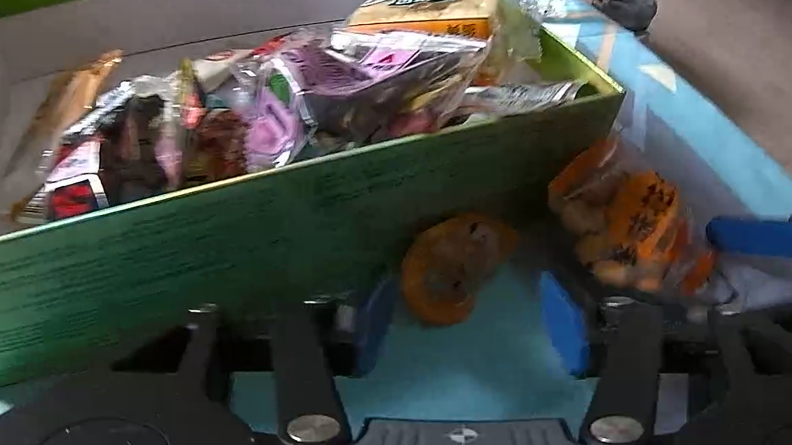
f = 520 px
Tell me how far it is between the green box at pixel (x=270, y=240) and the small round orange-wrapped snack at pixel (x=453, y=270). Report lengths in cm. No need to be exact. Leave out the unit.
7

In terms of depth, which comes first from the camera: the small round orange-wrapped snack or the green box?
green box

Estimate the actual length of the small round orange-wrapped snack. Report lengths in cm. No need to be exact. Leave out the unit.
5

